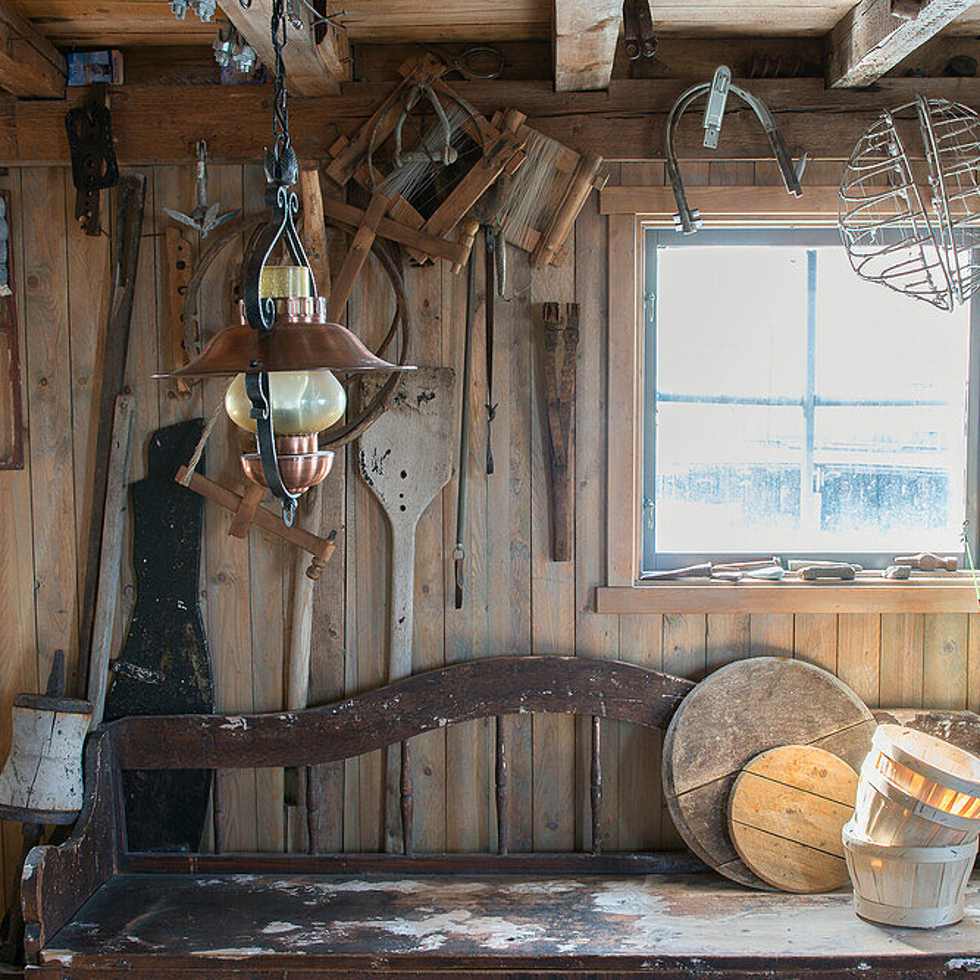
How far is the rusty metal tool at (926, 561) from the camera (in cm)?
323.8
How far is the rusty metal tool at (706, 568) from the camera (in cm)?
325.2
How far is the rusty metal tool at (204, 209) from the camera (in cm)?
310.2
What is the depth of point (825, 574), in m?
3.197
